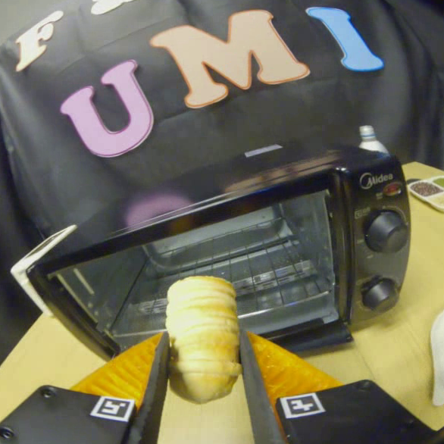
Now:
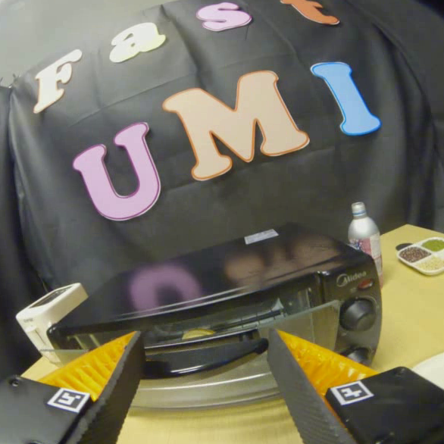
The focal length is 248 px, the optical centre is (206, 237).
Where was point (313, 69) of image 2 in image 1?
[309, 11]
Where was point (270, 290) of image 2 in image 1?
[277, 190]
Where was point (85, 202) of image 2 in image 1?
[76, 144]
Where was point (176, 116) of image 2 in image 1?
[165, 51]
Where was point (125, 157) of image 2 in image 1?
[114, 94]
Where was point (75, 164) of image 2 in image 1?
[63, 109]
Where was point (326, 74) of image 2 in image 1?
[323, 16]
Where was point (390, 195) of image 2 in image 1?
[398, 131]
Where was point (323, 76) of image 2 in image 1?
[320, 17]
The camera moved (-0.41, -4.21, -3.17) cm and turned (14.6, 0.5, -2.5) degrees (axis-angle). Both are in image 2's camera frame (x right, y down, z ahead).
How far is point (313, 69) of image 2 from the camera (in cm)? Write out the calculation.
Match in image 1: (309, 11)
Lens distortion: too large to triangulate
Depth ≈ 52.8 cm
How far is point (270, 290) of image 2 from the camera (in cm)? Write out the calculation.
Match in image 1: (277, 190)
Lens distortion: too large to triangulate
Depth ≈ 19.0 cm
